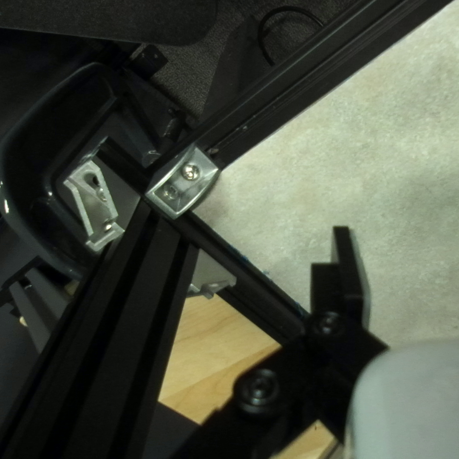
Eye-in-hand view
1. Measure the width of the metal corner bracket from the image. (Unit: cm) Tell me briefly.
Probably around 2.0 cm.
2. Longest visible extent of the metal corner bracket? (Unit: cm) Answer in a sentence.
I'd say 3.5 cm.
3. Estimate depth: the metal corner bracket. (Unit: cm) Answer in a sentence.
It's roughly 22.6 cm from the lens.
